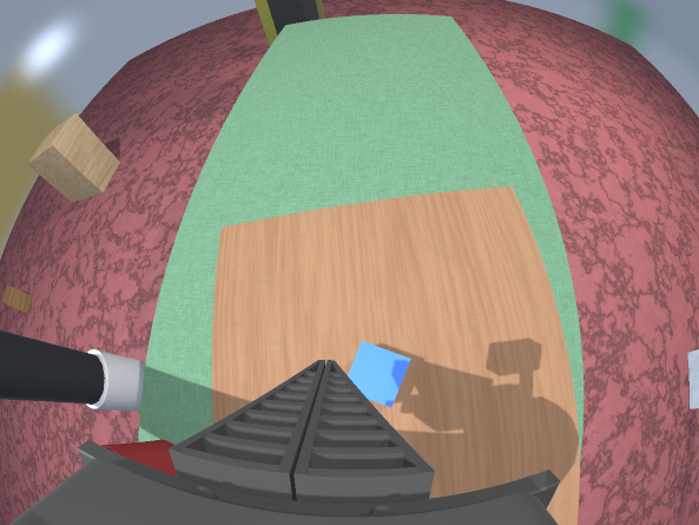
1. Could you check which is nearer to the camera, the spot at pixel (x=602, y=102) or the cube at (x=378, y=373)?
the cube at (x=378, y=373)
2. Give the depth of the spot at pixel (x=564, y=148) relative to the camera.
1.129 metres
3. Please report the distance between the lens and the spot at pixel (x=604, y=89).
1.380 metres
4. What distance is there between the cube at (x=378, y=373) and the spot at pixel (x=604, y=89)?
2.855 metres
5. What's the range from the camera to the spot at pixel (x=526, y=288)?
0.278 metres
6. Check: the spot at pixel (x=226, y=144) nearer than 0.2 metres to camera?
no
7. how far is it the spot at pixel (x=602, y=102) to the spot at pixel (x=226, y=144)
2.515 metres
